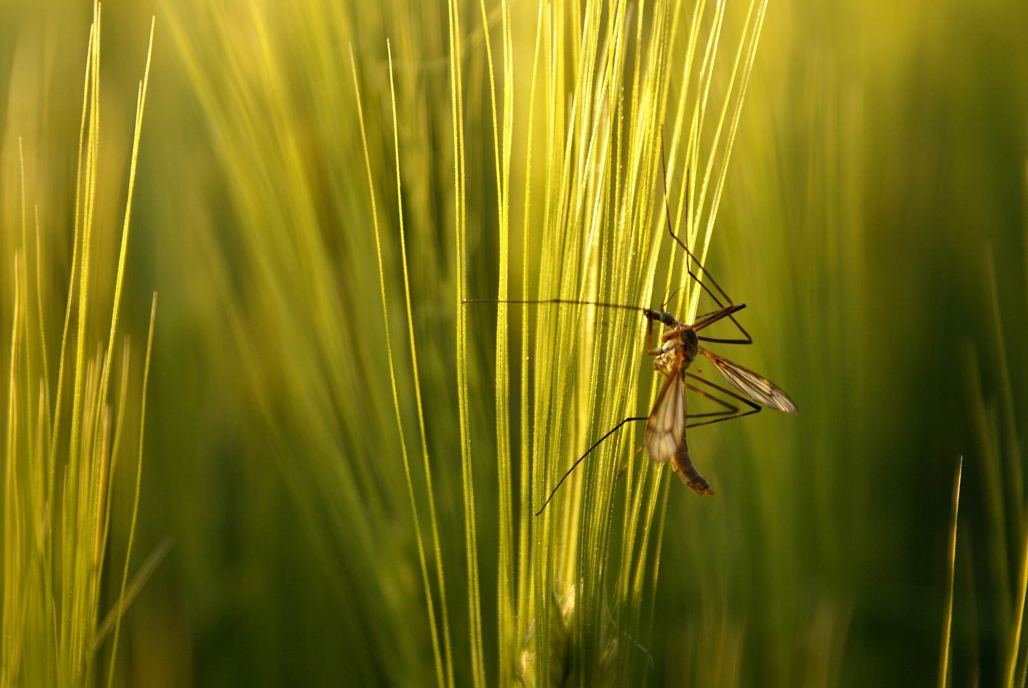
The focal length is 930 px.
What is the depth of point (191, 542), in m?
0.121
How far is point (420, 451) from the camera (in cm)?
10.2
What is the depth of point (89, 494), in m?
0.077
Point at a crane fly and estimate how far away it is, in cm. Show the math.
Pixel: (679, 376)
Edges: (661, 148), (707, 493)
Span in pixels = sqrt((707 - 661)^2 + (493 - 148)^2) = 348 px
Physical span ≈ 3.3 cm
Depth = focal length * physical span / span in pixels = 930 * 3.3 / 348 = 8.8 cm
